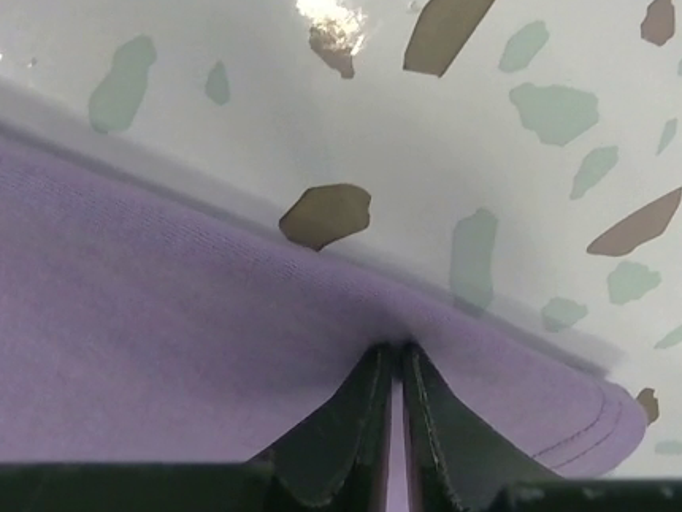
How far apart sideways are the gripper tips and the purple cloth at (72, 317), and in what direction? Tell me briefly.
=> Best guess: 62mm left.
